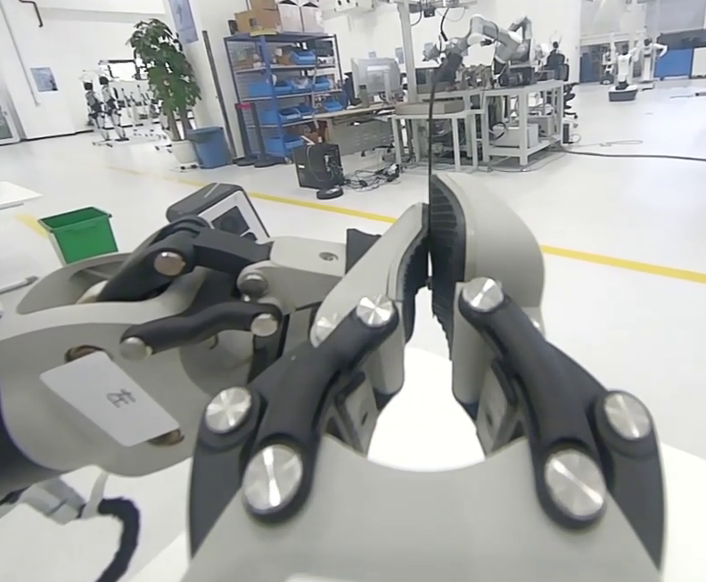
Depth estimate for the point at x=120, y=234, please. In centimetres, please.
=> 335.7cm
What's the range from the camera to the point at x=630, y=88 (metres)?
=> 5.186m
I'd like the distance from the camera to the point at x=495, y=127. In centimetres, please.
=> 363.0cm
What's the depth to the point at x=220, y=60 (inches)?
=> 164.1in
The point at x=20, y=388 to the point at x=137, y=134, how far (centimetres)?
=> 748.9cm
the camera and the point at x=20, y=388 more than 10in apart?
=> nope
